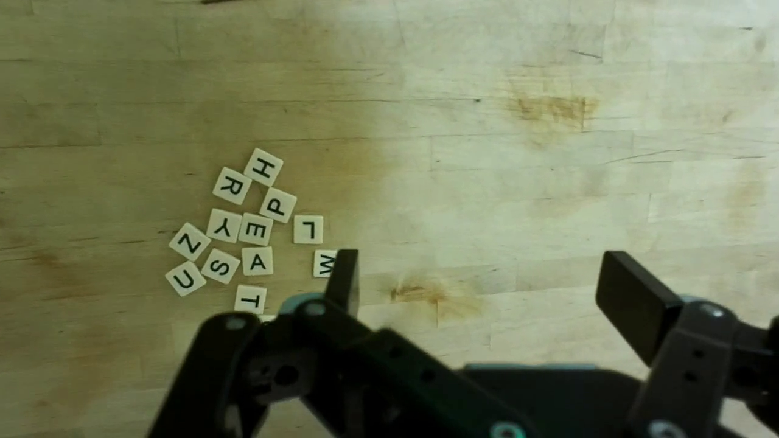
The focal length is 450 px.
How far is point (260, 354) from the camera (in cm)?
10.6
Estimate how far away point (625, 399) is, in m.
0.086
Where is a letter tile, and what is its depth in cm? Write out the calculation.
Location: (256, 230)
Opposite edges: (240, 226), (270, 232)
Span in the image = sqrt((270 - 240)**2 + (232 - 226)**2) = 31 px
True span ~ 1.9 cm
Distance = focal length * true span / span in the image = 450 * 1.9 / 31 = 27.6 cm
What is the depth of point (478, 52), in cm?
28.9
